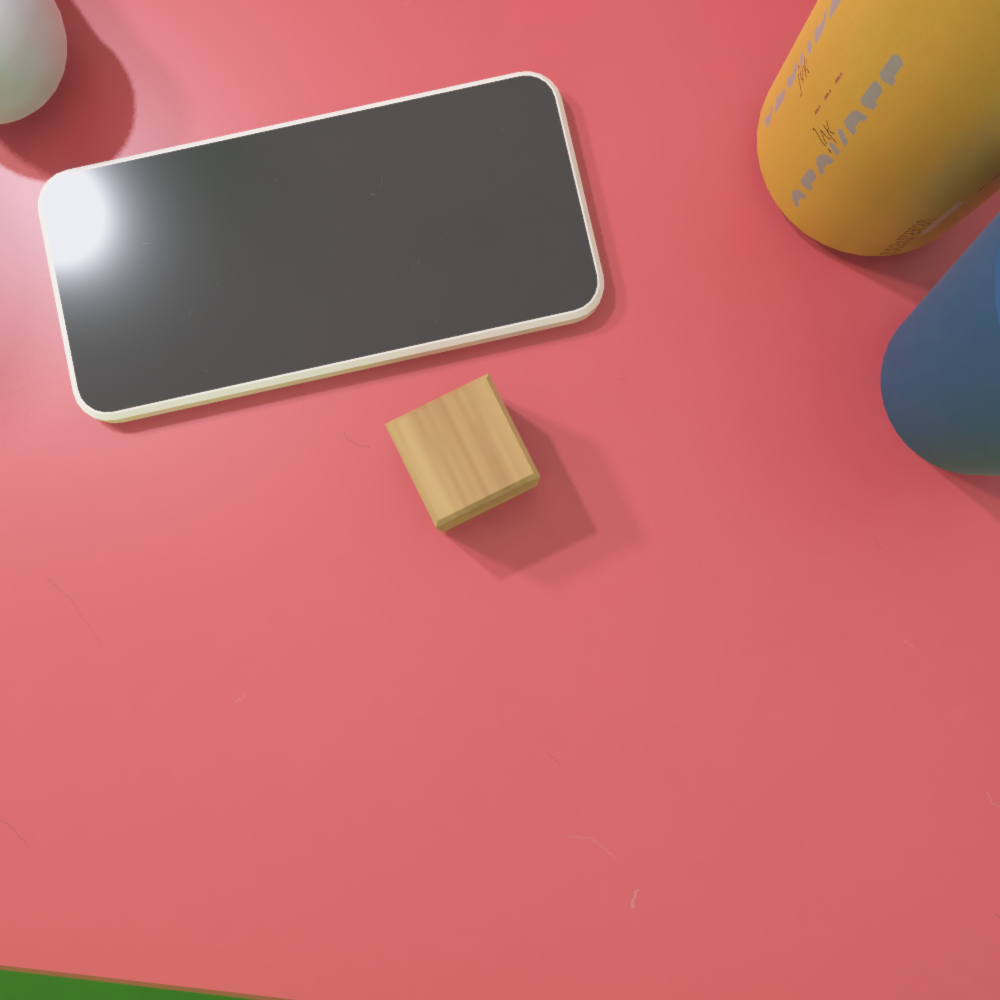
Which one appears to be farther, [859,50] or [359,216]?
[359,216]

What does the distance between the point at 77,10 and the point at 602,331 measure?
180 mm

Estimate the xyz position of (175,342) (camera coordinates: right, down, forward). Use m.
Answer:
(-0.090, -0.044, 0.296)

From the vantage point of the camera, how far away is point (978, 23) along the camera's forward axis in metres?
0.189

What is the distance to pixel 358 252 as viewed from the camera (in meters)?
0.298

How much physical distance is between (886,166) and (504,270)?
10.2 centimetres

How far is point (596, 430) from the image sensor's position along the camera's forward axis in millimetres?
302

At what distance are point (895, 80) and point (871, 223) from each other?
6.2 centimetres

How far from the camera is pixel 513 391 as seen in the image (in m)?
0.303

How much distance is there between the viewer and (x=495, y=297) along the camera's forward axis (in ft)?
0.975

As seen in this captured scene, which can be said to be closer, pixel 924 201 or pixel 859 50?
pixel 859 50

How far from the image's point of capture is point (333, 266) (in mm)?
298

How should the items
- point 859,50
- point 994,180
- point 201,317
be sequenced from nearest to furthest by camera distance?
point 859,50 < point 994,180 < point 201,317

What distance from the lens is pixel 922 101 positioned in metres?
0.218

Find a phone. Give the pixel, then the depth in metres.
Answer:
(319, 247), 0.298 metres

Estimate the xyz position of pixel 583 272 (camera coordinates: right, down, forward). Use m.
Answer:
(0.023, -0.063, 0.298)

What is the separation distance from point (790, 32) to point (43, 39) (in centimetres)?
20.7

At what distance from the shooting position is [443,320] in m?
0.297
